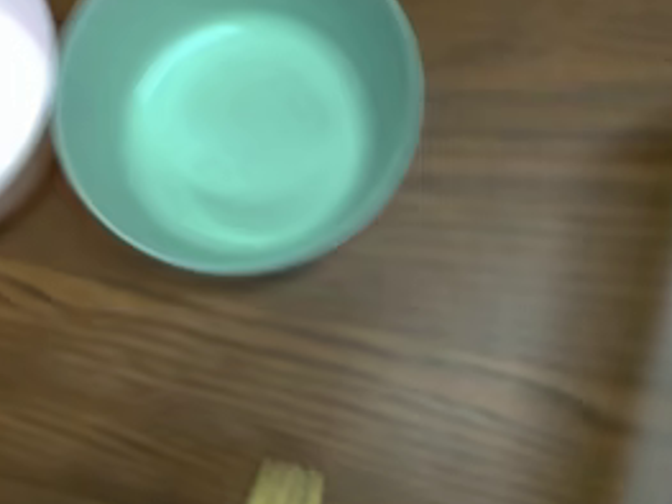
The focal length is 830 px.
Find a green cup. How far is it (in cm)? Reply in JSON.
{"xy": [241, 88], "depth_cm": 31.5}
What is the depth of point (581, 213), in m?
0.300
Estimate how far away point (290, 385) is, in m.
0.299
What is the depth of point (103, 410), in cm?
30.3
